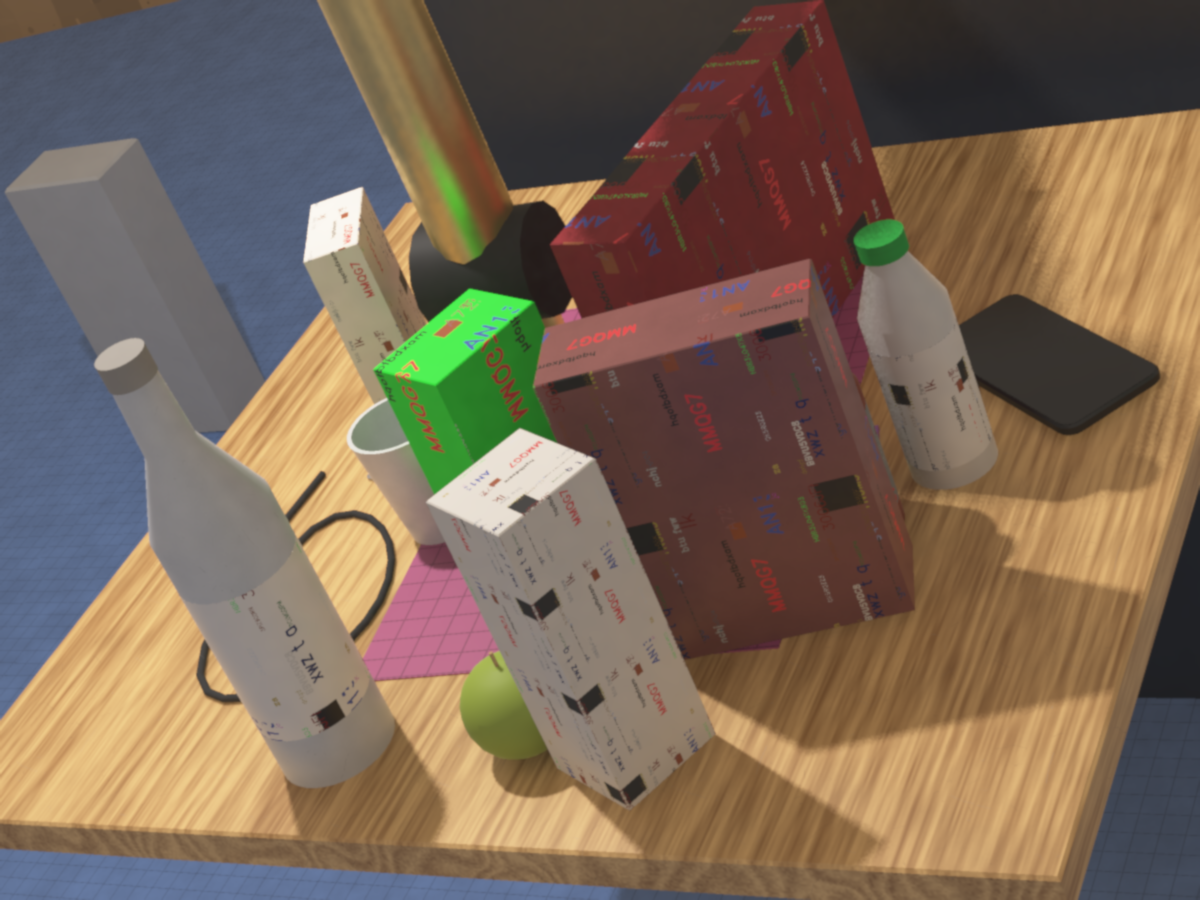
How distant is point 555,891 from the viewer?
2263 mm

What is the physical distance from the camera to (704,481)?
4.164 ft

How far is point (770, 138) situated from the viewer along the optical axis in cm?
152.3

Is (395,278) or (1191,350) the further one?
(395,278)

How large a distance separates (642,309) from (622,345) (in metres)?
0.034

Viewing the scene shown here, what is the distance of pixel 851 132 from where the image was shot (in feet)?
5.289

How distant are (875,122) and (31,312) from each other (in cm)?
233.9

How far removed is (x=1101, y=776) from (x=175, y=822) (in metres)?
0.573

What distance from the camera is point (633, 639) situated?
1228 mm

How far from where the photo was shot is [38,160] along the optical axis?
3.184 meters

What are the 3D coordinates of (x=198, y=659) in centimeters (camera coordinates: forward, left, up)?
(153.6, 27.3, -14.2)

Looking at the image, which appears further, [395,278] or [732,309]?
[395,278]

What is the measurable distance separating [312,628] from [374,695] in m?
0.076

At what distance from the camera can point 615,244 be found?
4.567 feet

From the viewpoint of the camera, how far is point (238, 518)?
1.278 metres

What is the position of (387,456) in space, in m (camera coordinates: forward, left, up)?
(1.493, 0.140, -0.004)

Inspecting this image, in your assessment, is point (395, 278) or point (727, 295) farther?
point (395, 278)

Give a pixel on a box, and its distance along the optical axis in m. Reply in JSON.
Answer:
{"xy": [735, 458], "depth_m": 1.258}
